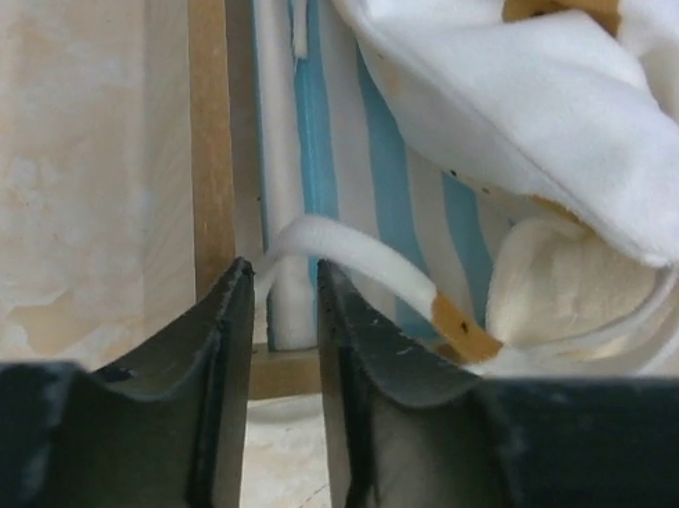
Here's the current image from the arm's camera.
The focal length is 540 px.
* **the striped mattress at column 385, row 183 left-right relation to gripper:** right
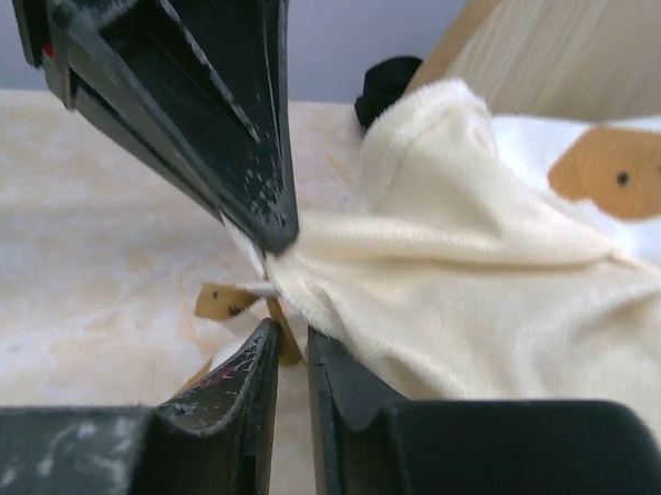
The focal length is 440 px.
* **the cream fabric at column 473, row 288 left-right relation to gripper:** right
